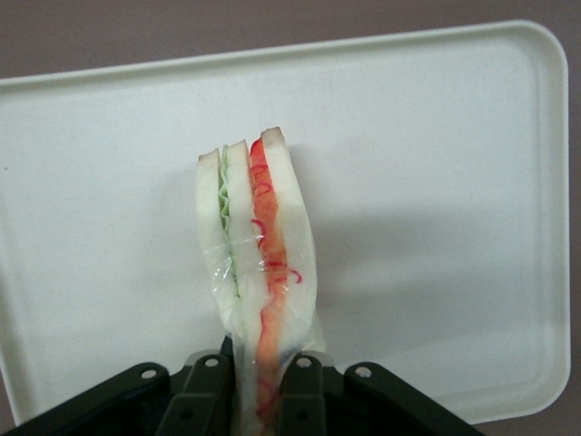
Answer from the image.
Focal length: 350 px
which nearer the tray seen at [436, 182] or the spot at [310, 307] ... the spot at [310, 307]
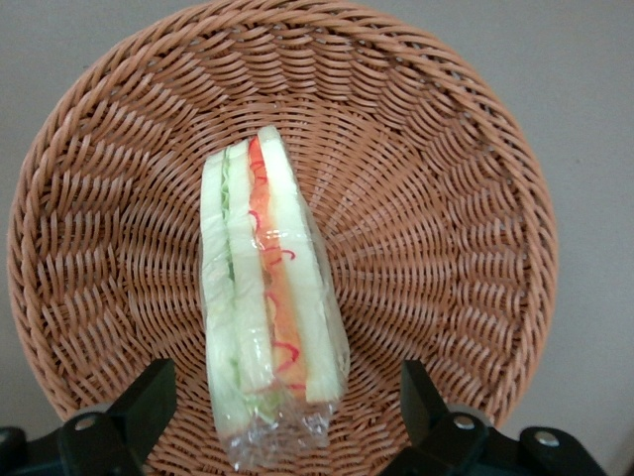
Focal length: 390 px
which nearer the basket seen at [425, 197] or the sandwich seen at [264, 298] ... the sandwich
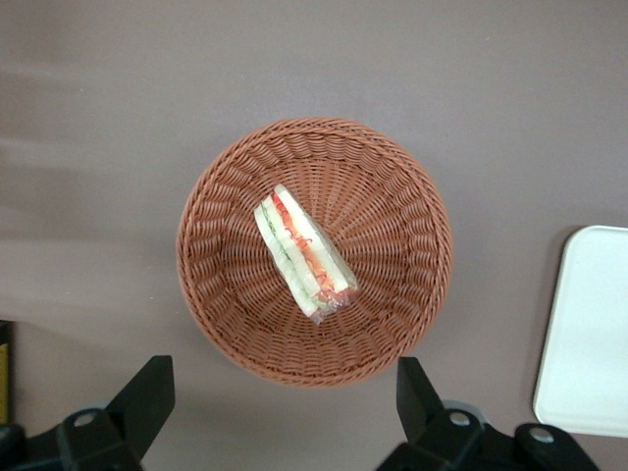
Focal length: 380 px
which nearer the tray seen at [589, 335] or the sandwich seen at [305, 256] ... the sandwich
